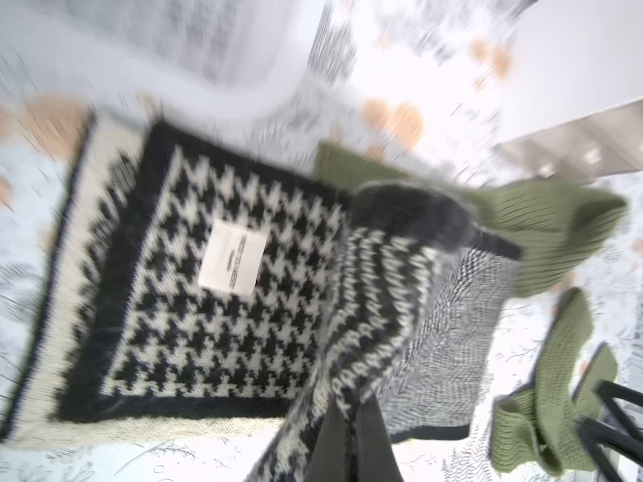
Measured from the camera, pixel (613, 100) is 0.218 m away.
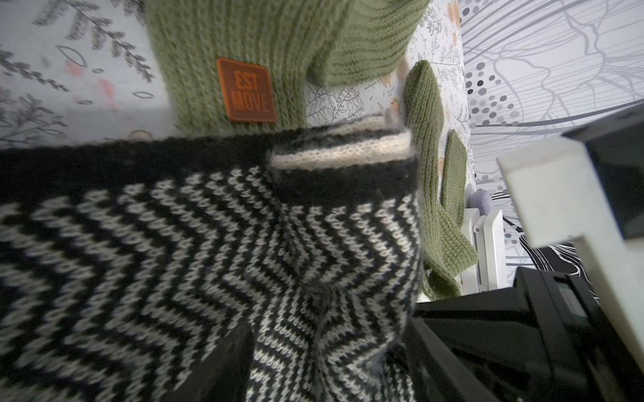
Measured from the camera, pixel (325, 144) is 0.081 m away.
